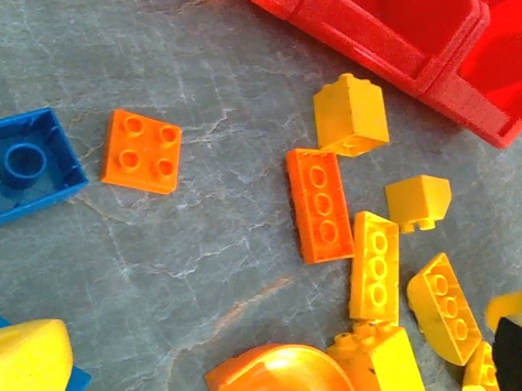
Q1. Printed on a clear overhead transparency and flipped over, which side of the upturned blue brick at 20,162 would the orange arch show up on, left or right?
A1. left

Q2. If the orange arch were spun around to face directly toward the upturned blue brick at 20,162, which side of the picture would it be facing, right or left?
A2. left

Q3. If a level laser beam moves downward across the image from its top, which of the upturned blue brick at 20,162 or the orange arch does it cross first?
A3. the upturned blue brick

